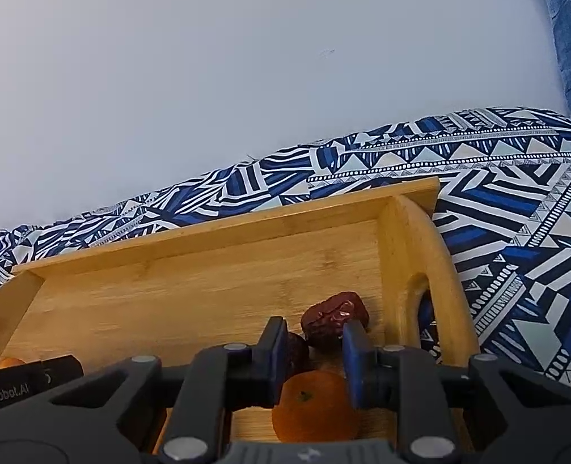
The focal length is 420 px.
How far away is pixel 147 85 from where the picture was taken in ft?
1.415

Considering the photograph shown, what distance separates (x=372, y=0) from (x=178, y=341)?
35.6cm

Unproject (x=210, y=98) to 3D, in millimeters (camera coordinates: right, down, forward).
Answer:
(-82, -144, 440)

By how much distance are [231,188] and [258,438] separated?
0.260 metres

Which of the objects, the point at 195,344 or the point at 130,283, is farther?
the point at 130,283

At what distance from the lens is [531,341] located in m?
0.170

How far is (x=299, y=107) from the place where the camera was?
443mm

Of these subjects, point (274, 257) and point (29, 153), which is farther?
point (29, 153)

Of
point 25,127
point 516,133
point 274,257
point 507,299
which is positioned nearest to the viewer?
point 507,299

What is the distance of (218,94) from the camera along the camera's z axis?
43.7 centimetres

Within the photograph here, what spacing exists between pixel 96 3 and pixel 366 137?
0.323m

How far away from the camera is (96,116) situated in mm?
452

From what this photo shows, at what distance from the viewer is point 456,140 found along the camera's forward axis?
0.344m

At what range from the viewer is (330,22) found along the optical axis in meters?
0.388

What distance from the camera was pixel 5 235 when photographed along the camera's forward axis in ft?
1.759

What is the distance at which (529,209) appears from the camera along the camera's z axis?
0.242 metres

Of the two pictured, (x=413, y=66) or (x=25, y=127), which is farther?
(x=25, y=127)

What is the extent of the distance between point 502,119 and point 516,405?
37.1 centimetres

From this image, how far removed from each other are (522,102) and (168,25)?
406 millimetres

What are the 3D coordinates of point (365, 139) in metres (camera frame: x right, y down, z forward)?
(0.078, -0.092, 0.406)

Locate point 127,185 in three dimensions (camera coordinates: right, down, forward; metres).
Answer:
(-0.199, -0.058, 0.507)

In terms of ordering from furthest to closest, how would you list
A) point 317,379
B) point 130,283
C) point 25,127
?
point 25,127
point 130,283
point 317,379

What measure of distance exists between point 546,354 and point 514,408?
0.424 feet
